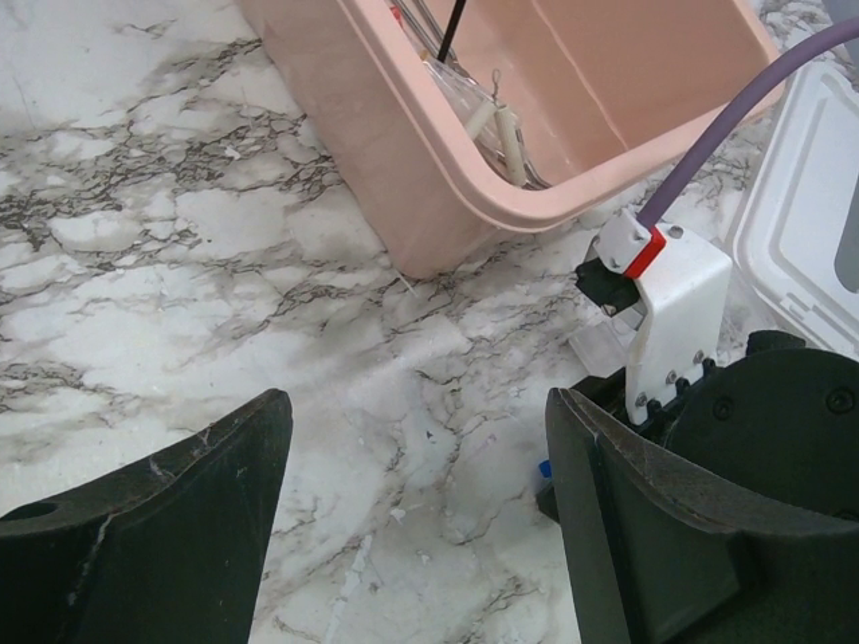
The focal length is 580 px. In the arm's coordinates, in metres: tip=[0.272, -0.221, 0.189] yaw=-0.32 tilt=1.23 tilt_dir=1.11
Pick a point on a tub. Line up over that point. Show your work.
Tub: at (623, 70)
Where the gripper would land: (311, 465)
Offset right in the image ≈ 0.163 m
Offset up in the image ≈ 0.240 m
Image right, in the arm's axes = (cos(yaw), sin(yaw)) = (cos(-0.32), sin(-0.32)) = (0.949, -0.315)
Image up, in the arm's axes = (-sin(yaw), cos(yaw)) = (0.315, 0.949)
Move = offset right * image right + offset up * image up = 0.163 * (0.949, -0.315) + 0.240 * (0.315, 0.949) = (0.230, 0.176) m
Goal = tip + move = (0.272, -0.221) + (0.230, 0.176) = (0.502, -0.045) m
Distance to move = sqrt(0.230^2 + 0.176^2) = 0.290 m
Already lined up (within 0.02 m)? 0.290 >= 0.02, so no
